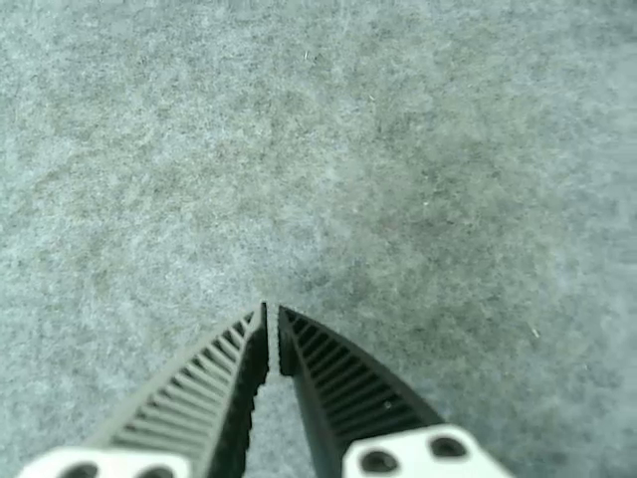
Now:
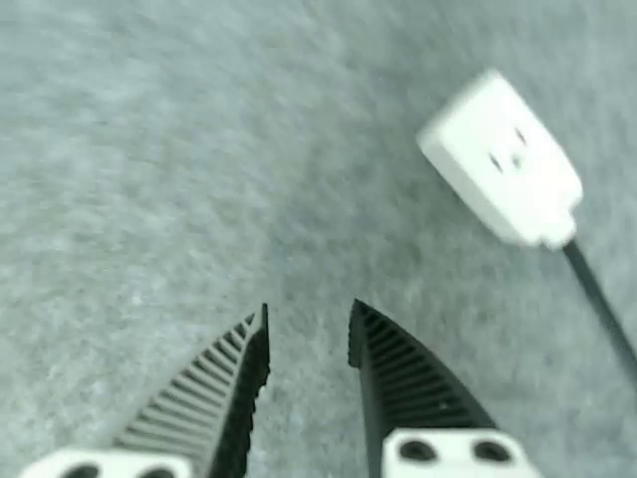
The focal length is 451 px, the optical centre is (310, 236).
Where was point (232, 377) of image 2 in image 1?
on the gripper
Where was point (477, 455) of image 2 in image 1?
on the gripper
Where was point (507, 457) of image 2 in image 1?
on the gripper
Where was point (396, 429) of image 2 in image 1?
on the gripper
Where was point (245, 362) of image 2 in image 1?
on the gripper
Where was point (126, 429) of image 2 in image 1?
on the gripper
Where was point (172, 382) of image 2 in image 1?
on the gripper
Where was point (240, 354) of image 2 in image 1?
on the gripper
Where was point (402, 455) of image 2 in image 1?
on the gripper
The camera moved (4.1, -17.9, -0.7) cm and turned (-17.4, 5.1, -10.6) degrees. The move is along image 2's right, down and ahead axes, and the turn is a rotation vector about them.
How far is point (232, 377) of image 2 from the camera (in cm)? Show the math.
Same point in image 1: it moves with the camera, so can't triangulate
Depth by eye ~ 9.5 cm
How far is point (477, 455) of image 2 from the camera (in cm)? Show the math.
Same point in image 1: it moves with the camera, so can't triangulate
Depth by eye ~ 7.2 cm
